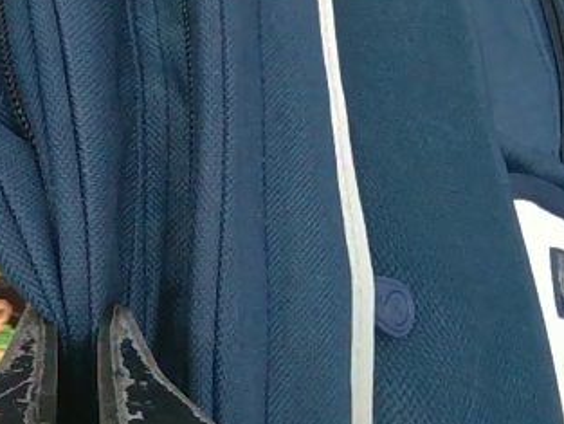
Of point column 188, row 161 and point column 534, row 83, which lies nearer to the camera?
point column 188, row 161

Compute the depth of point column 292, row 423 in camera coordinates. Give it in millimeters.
151

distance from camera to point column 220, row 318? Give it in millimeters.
141

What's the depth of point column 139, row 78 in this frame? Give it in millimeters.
150

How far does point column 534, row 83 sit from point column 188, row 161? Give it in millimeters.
231

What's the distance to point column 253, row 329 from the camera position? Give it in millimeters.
147

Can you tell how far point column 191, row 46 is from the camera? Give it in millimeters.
155

